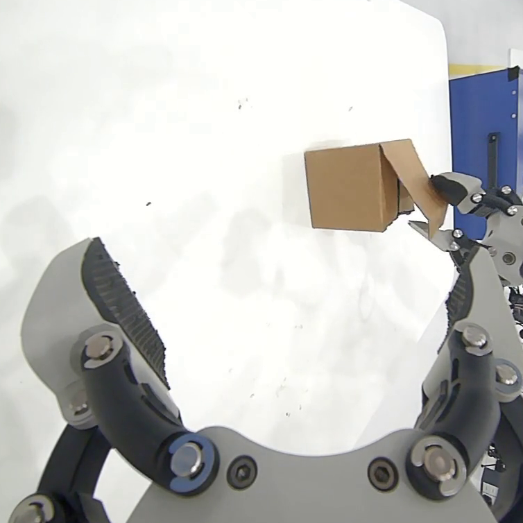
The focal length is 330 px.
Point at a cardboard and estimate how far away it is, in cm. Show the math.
Location: (358, 189)
Edges: (309, 199), (431, 185)
Apparent size = √((431 - 309)² + (199 - 185)²) = 123 px
Physical size ≈ 12.3 cm
Distance = focal length · physical size / apparent size = 330 · 12.3 / 123 = 33.0 cm
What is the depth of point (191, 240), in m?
0.24
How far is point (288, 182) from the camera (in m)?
0.32
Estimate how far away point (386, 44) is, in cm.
46.3
